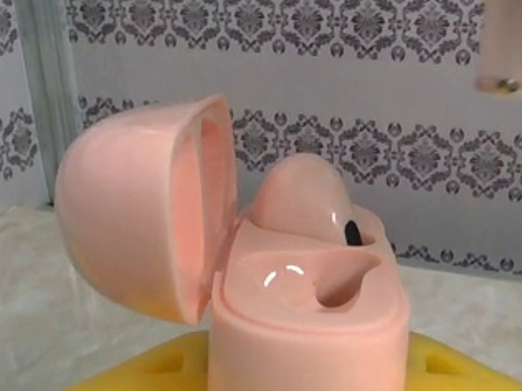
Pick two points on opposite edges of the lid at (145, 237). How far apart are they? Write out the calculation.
Physical size ≈ 2.2 cm
Opposite edges: (145, 108), (145, 314)
Size in the image = 314 - 108 = 206 px
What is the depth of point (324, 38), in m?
0.628
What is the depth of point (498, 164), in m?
0.620
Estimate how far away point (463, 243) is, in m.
0.660
